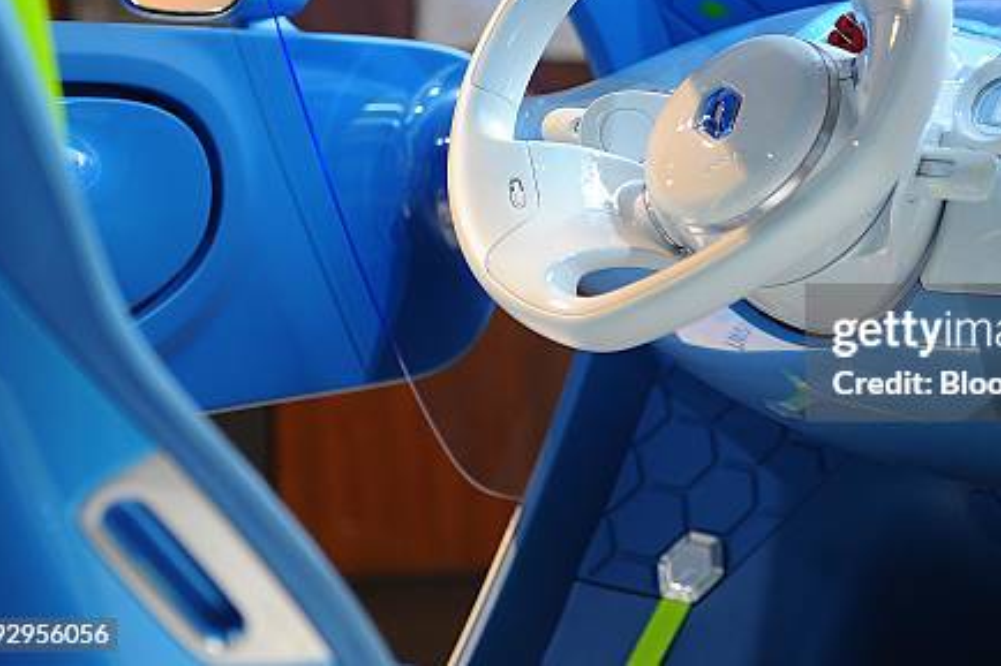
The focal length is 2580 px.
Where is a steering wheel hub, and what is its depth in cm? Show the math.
Pixel: (739, 137)
Edge pixels: (660, 224), (819, 51)
Apparent span = √((819 - 660)² + (224 - 51)²) = 235 px
Real span ≈ 14.9 cm
Depth = focal length · real span / apparent span = 2580 · 14.9 / 235 = 163.6 cm
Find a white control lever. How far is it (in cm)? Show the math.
Pixel: (953, 173)
Edge pixels: (914, 178), (995, 169)
Apparent span = √((995 - 914)² + (178 - 169)²) = 81 px
Real span ≈ 5.3 cm
Depth = focal length · real span / apparent span = 2580 · 5.3 / 81 = 168.8 cm
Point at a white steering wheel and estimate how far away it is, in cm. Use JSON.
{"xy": [720, 123], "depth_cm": 166.0}
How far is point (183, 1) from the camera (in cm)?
210.9
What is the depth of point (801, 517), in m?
2.17
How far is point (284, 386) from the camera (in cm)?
215.9
